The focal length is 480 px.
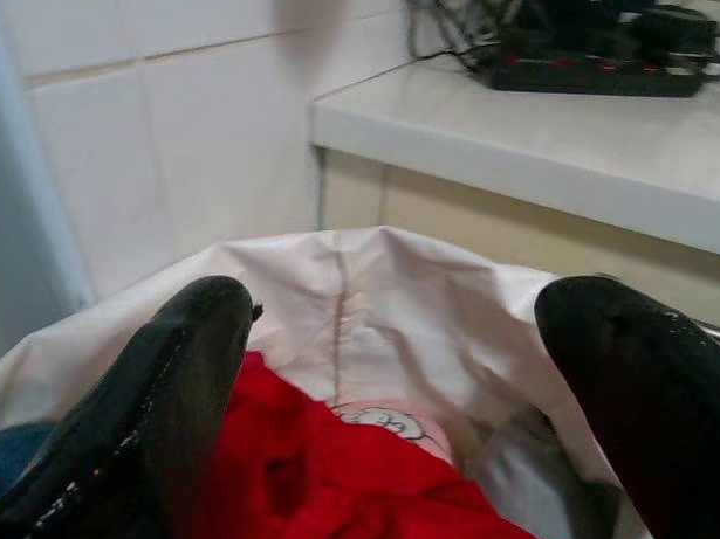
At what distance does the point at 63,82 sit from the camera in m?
0.200

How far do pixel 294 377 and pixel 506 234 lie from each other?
7.16 inches

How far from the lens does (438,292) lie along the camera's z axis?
0.293m

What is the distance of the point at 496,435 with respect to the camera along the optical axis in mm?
316

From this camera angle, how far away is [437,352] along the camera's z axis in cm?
31.3

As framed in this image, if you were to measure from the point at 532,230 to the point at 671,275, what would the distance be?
0.092m

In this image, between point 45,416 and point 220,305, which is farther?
point 45,416

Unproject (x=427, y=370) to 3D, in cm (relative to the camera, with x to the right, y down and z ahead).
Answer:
(4.6, 6.8, 32.2)

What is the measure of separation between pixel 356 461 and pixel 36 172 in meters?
0.226

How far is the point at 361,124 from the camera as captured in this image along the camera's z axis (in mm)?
362

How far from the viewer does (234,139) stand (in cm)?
30.6

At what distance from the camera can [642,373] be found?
7.1cm

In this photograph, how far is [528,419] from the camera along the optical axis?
30.3 cm

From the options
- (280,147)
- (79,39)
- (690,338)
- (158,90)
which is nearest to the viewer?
(690,338)

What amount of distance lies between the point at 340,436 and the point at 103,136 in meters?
0.214

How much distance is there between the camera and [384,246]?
0.294 m

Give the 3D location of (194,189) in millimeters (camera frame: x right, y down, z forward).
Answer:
(-101, -49, 288)

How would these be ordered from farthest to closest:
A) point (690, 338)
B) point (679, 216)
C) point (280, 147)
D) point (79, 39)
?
point (280, 147) > point (679, 216) > point (79, 39) > point (690, 338)

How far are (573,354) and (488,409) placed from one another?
0.807 feet

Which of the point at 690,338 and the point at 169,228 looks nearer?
the point at 690,338

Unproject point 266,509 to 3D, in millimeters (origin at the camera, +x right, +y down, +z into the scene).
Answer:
(-40, 101, 200)

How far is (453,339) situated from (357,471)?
99 mm

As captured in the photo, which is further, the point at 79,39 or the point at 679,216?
the point at 679,216
